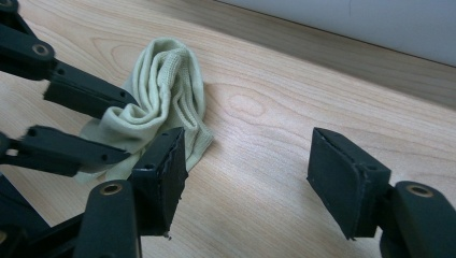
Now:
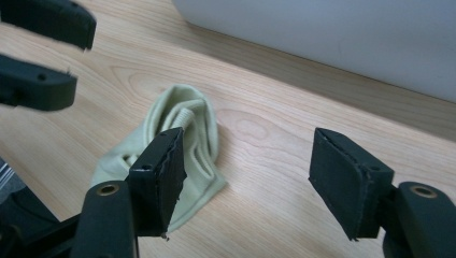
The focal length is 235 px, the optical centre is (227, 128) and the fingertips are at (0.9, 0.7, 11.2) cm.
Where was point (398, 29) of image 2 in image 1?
out of view
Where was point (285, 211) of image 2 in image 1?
[283, 195]
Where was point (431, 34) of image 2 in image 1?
out of view
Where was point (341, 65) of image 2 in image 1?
[349, 31]
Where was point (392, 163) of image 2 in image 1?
[406, 142]
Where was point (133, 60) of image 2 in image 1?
[117, 31]
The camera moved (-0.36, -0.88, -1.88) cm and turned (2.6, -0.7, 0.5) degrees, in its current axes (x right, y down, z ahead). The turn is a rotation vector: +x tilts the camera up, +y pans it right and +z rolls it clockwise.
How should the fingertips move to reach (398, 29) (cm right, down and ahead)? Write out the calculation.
Same point in image 1: out of view, so can't triangulate
Depth by eye ≈ 11.4 cm
Right of the camera = (x - centre x) · depth / focal length = (398 - 227) · 11.4 / 235 = 8.3 cm
Down from the camera = (y - centre y) · depth / focal length = (29 - 128) · 11.4 / 235 = -4.8 cm
Offset = (right, down, depth) - fingertips = (8.3, -4.8, 11.4) - (0.9, 0.7, 11.2) = (7.4, -5.5, 0.2) cm
Between the fingers? no
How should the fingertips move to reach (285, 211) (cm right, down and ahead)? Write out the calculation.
Same point in image 1: (283, 195)
Lens distortion: small
Without the rotation = (283, 195) rotated by (-2.6, 0.7, -0.5) degrees = (287, 206)
Shift in y = 206 - 211 = -5 px, too small to triangulate
Depth by eye ≈ 14.1 cm
Right of the camera = (x - centre x) · depth / focal length = (285 - 227) · 14.1 / 235 = 3.5 cm
Down from the camera = (y - centre y) · depth / focal length = (211 - 128) · 14.1 / 235 = 5.0 cm
Offset = (right, down, depth) - fingertips = (3.5, 5.0, 14.1) - (0.9, 0.7, 11.2) = (2.6, 4.3, 2.9) cm
Between the fingers? no
